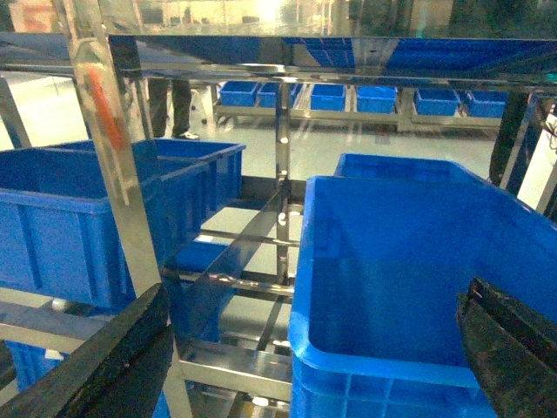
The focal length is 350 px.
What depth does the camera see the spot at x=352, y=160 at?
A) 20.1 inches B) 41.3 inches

B)

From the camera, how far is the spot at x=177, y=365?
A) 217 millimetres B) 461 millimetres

B)

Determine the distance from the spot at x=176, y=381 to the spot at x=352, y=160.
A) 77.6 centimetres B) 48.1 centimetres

A)

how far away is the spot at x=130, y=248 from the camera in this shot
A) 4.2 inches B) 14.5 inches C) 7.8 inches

B)

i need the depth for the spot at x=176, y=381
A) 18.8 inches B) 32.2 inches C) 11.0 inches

A)

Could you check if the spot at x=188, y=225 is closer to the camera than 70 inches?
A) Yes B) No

A)

